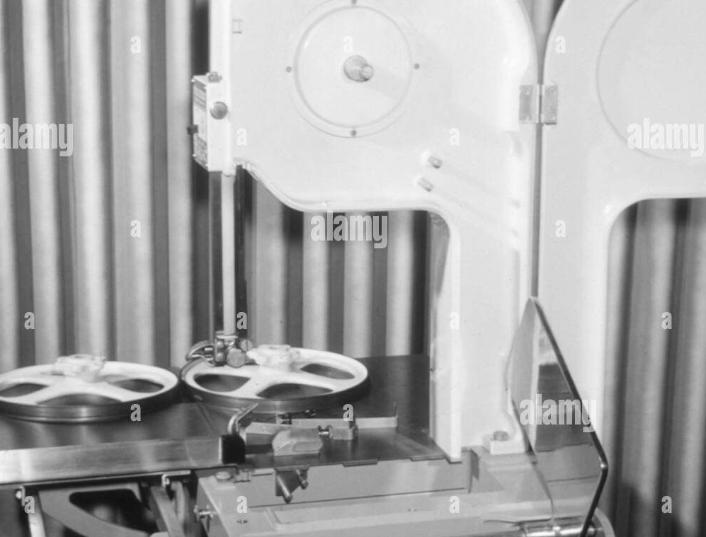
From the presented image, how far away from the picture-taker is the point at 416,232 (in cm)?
241

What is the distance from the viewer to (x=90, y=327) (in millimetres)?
2259

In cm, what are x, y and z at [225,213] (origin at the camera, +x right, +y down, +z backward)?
(-19, -8, -166)

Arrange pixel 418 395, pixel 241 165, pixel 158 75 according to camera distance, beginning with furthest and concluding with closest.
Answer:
pixel 158 75 → pixel 418 395 → pixel 241 165

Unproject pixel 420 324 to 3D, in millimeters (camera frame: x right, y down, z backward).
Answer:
(144, 120, -2439)

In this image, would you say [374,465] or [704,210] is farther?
[704,210]

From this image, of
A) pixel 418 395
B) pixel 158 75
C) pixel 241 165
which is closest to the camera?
pixel 241 165

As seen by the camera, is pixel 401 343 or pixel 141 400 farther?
pixel 401 343

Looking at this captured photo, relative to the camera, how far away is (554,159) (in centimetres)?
161

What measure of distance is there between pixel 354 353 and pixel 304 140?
0.96m

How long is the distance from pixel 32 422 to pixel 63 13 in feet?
2.98

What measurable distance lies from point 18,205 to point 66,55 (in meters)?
0.31

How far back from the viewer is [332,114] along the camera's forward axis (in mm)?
1538

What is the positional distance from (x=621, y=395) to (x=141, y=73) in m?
1.26

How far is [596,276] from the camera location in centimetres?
165

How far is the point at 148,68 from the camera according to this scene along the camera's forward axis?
7.22 ft

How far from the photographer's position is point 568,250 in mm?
1634

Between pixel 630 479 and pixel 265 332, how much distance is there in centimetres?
91

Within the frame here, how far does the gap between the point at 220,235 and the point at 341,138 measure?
257 millimetres

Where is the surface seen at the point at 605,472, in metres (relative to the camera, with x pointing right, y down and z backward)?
(0.29, 0.23, -1.30)

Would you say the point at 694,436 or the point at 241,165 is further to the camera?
the point at 694,436

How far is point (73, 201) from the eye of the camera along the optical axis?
7.35 feet

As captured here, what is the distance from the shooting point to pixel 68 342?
7.47 ft
